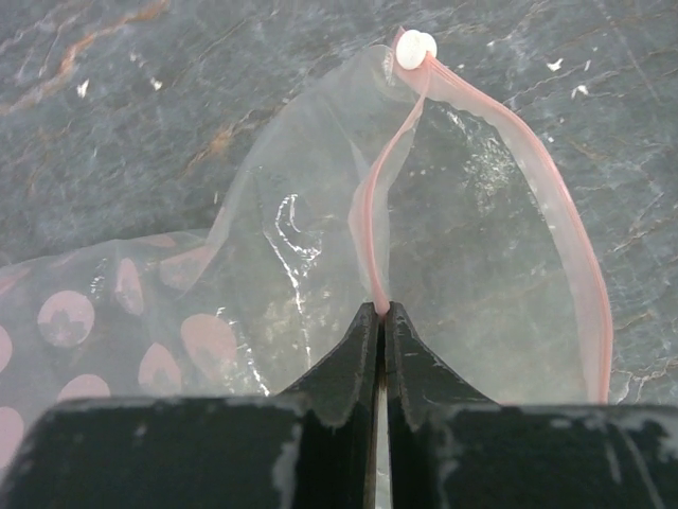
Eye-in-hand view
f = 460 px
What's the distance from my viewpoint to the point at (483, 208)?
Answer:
Roughly 11.8 inches.
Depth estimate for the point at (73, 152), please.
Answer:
Roughly 12.4 inches.
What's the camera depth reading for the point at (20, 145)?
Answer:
Roughly 12.5 inches.
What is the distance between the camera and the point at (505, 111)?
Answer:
Roughly 11.7 inches.
